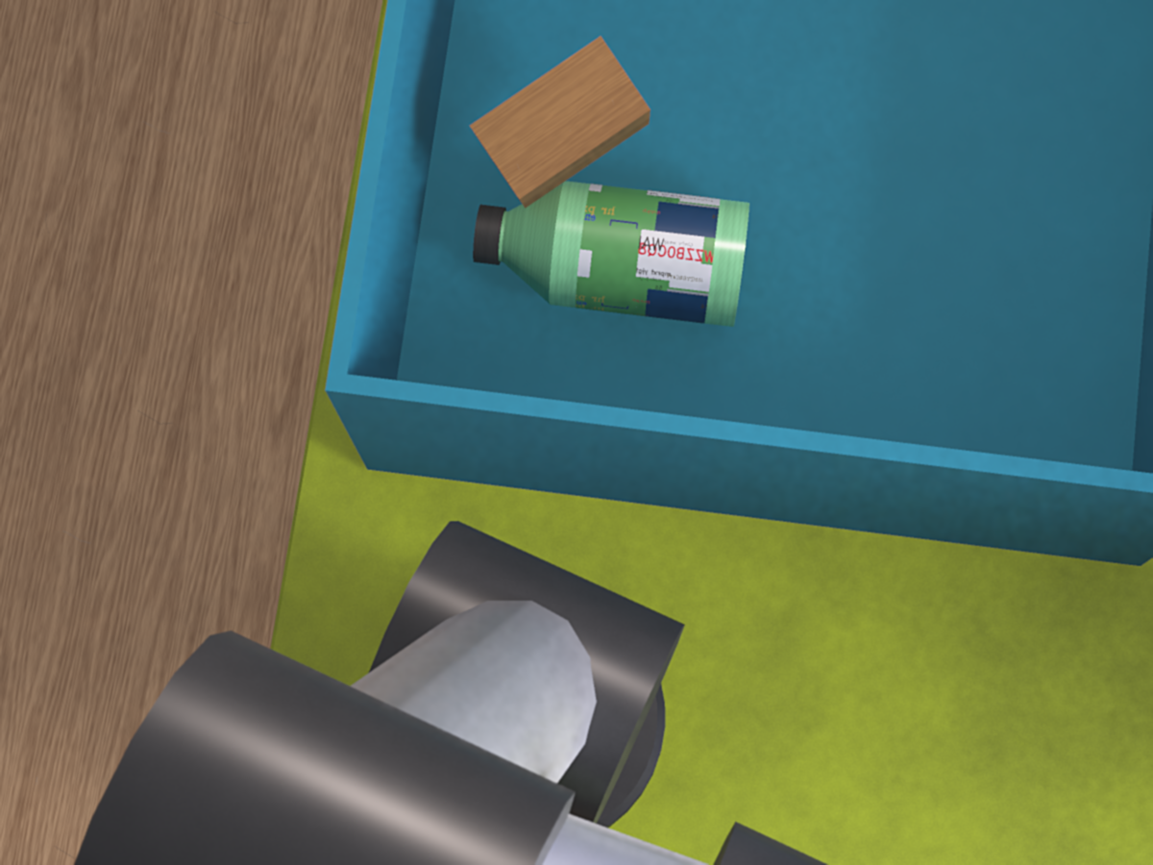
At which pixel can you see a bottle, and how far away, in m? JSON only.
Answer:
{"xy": [623, 251], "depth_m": 1.086}

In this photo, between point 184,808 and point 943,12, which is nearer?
point 184,808

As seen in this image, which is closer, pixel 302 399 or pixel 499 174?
pixel 499 174

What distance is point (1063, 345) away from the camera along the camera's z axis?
3.728 ft

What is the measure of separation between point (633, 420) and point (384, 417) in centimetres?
12.2

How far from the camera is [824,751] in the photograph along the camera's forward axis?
3.591ft

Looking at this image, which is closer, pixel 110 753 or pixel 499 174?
pixel 499 174

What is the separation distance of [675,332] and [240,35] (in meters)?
0.874

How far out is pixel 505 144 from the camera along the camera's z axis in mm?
1045

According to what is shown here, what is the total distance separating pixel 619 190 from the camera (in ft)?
3.624

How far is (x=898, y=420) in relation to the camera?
112.9 cm

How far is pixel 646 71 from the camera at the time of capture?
1174 mm

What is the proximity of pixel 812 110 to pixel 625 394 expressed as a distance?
0.186 meters

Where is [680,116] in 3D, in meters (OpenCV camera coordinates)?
(0.056, -0.169, 1.168)

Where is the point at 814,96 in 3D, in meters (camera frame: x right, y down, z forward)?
(0.128, -0.180, 1.169)

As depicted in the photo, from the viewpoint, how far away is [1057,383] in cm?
113.2

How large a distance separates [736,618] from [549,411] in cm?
20.4

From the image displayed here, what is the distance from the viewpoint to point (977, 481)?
971 mm
